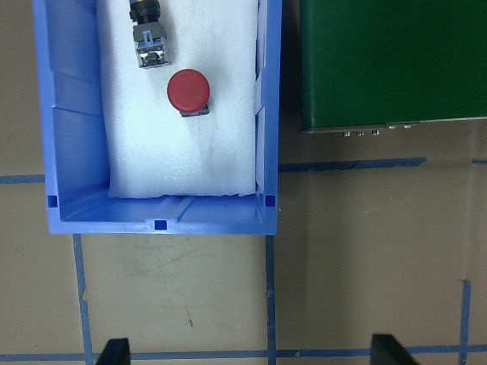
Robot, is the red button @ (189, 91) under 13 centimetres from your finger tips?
Nope

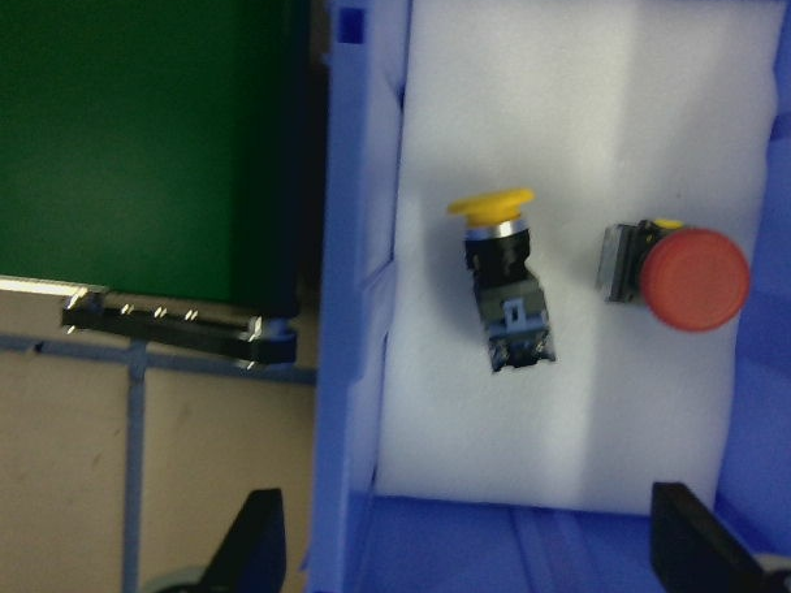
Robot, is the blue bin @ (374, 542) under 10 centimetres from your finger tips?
Nope

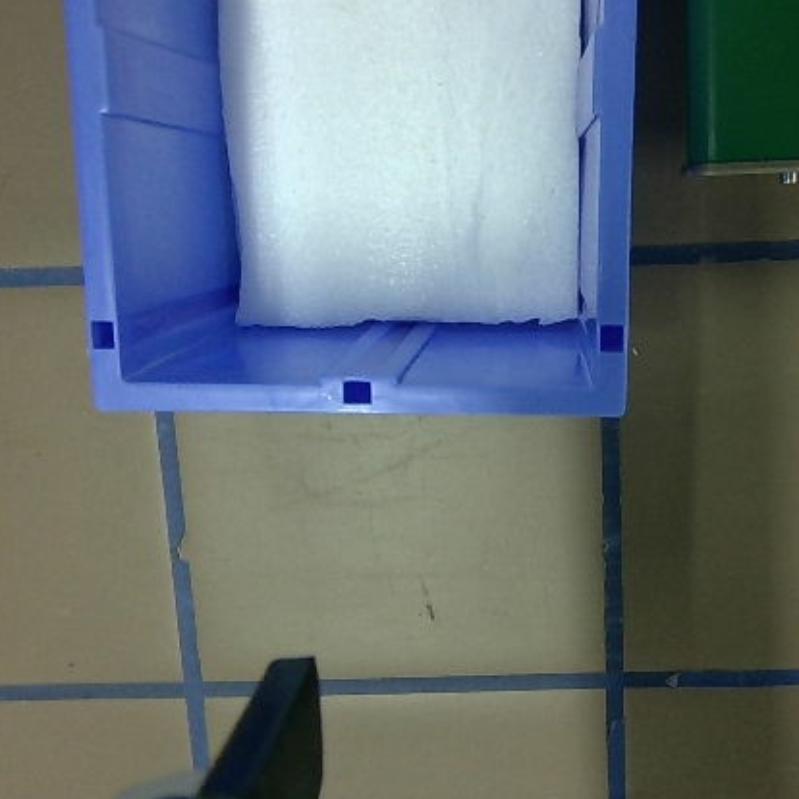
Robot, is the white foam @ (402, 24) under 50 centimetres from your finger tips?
Yep

